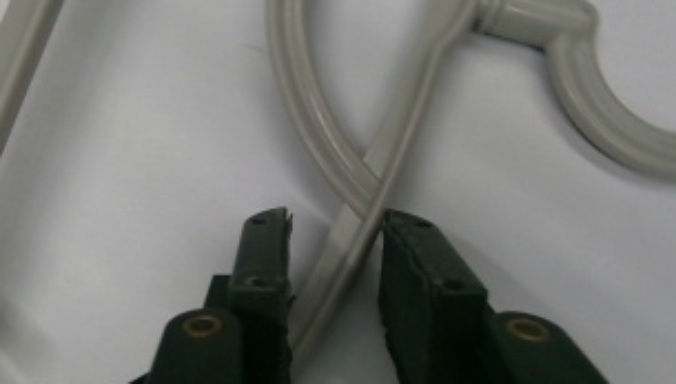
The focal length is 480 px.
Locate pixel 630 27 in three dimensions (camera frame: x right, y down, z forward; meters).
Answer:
(0.078, -0.044, 0.139)

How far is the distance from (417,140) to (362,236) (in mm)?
40

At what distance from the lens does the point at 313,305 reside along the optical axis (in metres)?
0.11

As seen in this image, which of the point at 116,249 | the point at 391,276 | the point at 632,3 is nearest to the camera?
the point at 391,276

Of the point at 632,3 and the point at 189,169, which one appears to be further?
the point at 632,3

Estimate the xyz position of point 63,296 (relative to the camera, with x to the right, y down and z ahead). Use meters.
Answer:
(-0.067, 0.025, 0.109)

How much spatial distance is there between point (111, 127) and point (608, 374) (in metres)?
0.13

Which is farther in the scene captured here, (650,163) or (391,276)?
(650,163)

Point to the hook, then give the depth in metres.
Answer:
(619, 132), 0.129 metres

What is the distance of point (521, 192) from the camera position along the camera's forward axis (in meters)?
0.12

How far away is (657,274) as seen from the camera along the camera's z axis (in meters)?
0.12

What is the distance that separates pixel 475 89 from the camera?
131 mm

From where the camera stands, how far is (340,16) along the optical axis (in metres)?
0.13

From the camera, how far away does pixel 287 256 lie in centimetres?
8.2

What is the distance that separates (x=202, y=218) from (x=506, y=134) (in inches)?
3.14

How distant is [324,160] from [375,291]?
0.03 metres

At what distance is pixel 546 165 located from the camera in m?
0.13

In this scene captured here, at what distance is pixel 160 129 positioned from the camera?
122 millimetres
